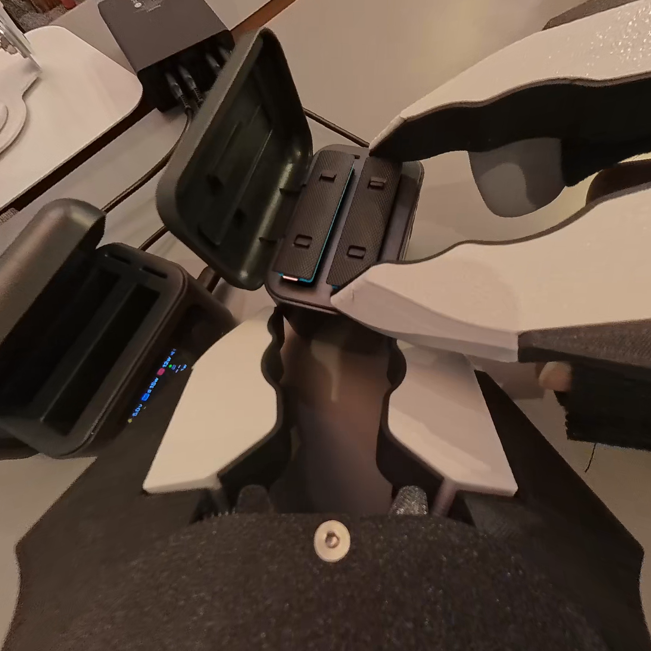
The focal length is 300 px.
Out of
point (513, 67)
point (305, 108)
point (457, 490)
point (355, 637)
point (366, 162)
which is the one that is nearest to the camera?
point (355, 637)

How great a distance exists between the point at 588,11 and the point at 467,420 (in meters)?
0.110

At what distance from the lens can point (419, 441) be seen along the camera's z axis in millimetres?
69

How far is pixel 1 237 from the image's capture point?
0.671 ft

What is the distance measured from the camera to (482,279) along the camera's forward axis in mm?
66

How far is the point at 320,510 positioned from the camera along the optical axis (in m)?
0.126

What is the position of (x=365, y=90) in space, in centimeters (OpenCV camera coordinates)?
(2.8, -16.2, 21.2)

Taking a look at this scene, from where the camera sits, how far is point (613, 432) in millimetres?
69

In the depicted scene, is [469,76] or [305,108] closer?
[469,76]

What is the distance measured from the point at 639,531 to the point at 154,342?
0.643 feet

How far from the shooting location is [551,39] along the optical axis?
80mm

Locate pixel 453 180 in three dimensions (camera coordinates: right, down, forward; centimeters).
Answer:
(7.6, -8.5, 17.7)

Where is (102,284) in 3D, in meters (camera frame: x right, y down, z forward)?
(-0.087, -0.016, 0.122)

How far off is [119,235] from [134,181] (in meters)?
0.043

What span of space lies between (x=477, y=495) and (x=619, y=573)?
22 mm

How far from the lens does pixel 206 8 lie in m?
0.220

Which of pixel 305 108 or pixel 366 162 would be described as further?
pixel 305 108

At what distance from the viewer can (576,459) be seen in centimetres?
12.0

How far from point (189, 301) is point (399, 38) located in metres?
0.253

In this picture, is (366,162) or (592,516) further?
(366,162)

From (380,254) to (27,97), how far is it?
0.324m

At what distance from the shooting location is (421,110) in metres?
0.096

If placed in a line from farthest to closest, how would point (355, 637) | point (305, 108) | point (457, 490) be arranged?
point (305, 108), point (457, 490), point (355, 637)
